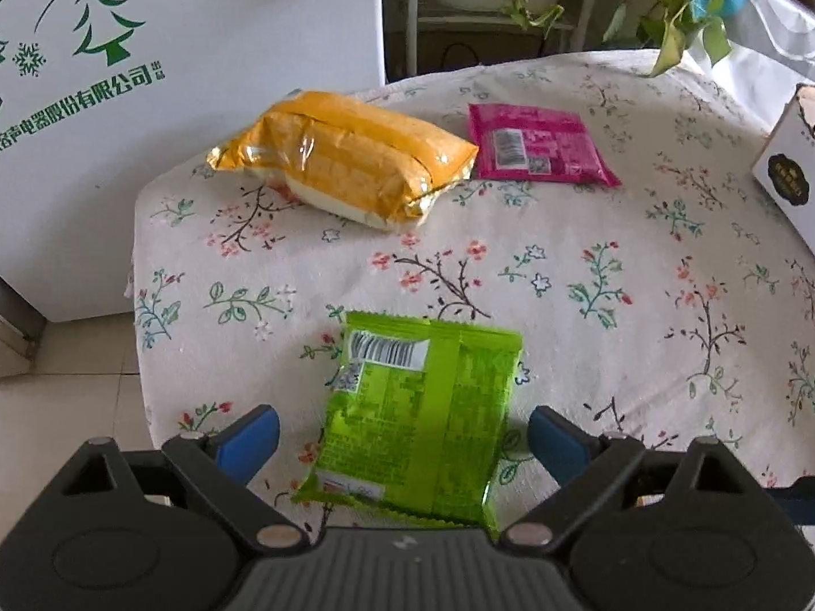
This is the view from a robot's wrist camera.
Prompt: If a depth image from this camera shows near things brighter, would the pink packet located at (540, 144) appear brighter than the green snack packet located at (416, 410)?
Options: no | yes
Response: no

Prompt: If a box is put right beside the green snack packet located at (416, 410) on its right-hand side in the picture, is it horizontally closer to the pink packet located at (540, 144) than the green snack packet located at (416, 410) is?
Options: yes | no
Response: yes

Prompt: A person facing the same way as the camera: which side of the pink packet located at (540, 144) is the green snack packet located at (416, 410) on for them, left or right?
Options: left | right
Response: left

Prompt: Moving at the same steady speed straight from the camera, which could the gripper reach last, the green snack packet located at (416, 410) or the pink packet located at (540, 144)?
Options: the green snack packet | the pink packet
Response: the pink packet

